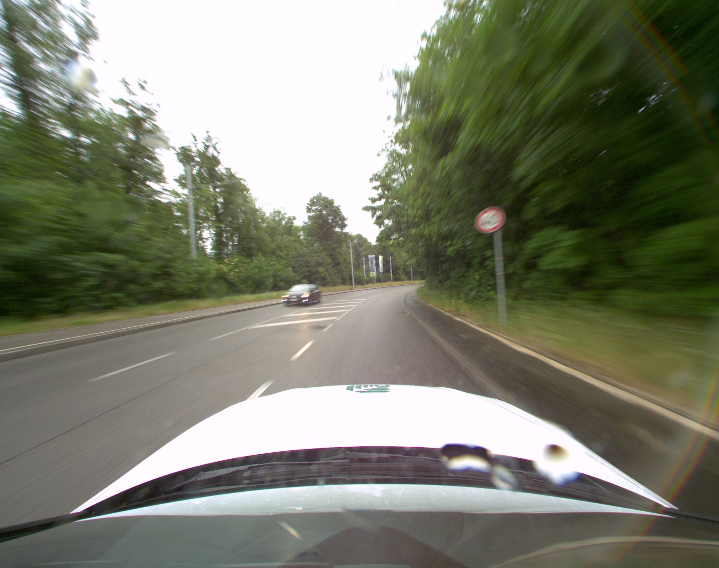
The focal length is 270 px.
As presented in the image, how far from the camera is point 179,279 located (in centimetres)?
1653

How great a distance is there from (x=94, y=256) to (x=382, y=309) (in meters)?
14.0

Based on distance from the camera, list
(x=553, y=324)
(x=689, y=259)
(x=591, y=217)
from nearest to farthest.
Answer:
(x=689, y=259) < (x=553, y=324) < (x=591, y=217)

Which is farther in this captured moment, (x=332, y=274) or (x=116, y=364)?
(x=332, y=274)

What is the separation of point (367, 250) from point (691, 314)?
7309cm

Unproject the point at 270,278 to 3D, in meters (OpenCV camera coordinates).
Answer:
(-11.21, -0.49, 31.98)

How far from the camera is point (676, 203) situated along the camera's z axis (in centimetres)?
387

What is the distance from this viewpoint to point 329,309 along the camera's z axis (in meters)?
15.4

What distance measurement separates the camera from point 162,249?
56.4 ft

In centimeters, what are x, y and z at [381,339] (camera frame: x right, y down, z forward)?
(44, 150, 712)

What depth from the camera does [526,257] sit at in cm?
773

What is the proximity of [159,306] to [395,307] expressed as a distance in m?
12.7

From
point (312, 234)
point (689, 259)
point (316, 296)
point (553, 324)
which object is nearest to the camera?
point (689, 259)

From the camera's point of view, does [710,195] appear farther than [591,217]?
No

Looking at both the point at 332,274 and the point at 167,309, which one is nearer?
the point at 167,309

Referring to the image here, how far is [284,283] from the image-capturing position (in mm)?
34338

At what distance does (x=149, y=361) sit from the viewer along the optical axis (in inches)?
208

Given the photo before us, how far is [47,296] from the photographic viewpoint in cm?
1120

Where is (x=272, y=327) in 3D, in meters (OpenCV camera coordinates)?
(-3.10, 1.50, 9.09)

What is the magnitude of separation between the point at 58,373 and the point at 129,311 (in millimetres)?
10131

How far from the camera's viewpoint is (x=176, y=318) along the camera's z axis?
437 inches

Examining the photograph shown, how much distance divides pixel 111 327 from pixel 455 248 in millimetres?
12874

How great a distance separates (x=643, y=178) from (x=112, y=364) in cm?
946
